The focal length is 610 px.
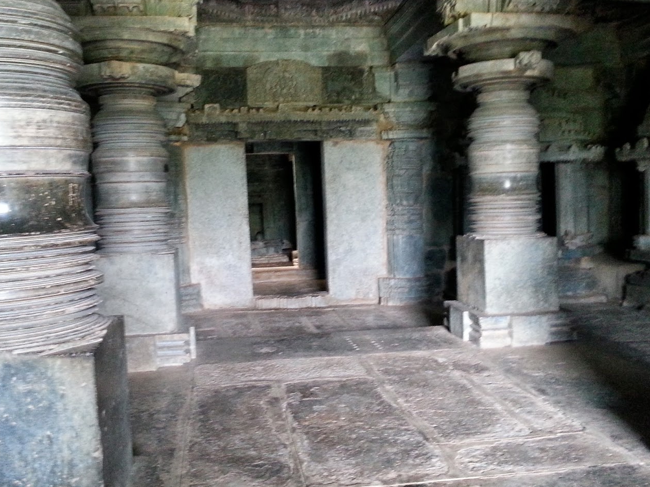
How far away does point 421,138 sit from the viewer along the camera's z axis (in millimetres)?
8367

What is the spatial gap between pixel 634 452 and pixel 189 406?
8.98ft

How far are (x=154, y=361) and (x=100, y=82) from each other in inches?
93.2

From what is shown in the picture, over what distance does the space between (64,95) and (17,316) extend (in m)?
0.89

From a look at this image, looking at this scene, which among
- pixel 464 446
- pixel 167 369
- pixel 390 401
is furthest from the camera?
pixel 167 369

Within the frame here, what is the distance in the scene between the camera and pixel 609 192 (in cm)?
864

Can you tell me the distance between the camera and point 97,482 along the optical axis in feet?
7.06

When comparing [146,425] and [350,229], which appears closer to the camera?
[146,425]

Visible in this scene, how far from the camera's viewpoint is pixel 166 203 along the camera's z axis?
18.0 feet

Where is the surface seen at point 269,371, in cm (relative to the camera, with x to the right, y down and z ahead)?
(-46, 105, 497)

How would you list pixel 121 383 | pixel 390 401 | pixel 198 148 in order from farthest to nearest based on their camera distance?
1. pixel 198 148
2. pixel 390 401
3. pixel 121 383

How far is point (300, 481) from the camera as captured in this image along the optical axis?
307 cm

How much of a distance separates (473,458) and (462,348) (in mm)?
2309

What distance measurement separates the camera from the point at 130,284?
16.9 feet

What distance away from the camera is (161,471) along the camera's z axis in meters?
3.17

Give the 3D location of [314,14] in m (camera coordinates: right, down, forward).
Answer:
(-0.14, -2.85, 7.52)

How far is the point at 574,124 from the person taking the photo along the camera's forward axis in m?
8.13

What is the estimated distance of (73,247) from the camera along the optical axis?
7.95 feet

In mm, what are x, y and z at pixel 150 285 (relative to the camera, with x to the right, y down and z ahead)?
(-1507, 359, 5168)

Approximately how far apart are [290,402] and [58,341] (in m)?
2.22

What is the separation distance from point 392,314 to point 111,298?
3.80 m

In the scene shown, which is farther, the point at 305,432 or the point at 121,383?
the point at 305,432

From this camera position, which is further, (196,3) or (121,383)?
(196,3)
